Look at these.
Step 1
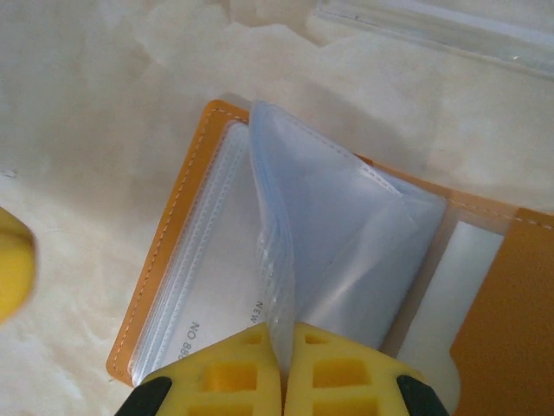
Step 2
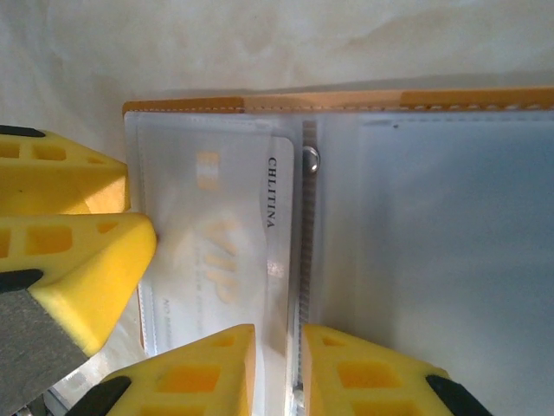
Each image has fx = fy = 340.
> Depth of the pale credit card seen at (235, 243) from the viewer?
10.4 cm
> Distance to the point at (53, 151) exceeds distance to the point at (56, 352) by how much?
3.1 cm
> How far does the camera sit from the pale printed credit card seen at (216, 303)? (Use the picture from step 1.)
11.8 cm
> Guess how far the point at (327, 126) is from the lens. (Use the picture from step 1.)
11.3 cm
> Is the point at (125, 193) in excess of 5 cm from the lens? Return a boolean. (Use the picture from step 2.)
True
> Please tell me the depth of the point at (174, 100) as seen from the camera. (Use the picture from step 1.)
12.5 cm
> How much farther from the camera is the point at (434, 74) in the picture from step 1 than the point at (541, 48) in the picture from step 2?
4.9 cm
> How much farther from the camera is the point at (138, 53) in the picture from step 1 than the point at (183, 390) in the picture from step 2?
5.8 cm
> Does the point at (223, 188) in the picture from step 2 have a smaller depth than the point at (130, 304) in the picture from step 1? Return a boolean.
True
